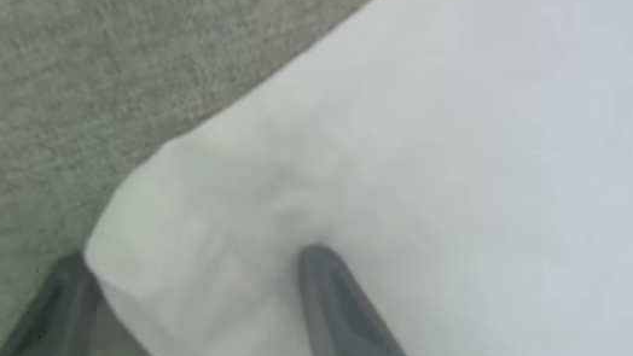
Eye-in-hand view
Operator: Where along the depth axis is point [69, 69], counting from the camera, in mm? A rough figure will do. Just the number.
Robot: 84
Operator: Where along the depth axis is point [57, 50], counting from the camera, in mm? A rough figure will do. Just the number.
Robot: 84
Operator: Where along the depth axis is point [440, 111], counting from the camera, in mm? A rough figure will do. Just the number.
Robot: 101
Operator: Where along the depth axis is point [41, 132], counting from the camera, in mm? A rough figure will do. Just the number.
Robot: 84
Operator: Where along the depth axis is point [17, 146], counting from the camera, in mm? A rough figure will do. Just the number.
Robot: 83
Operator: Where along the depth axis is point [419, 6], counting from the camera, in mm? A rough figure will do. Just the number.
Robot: 98
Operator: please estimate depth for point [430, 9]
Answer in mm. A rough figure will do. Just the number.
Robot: 99
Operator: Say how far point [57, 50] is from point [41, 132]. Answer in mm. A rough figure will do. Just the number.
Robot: 12
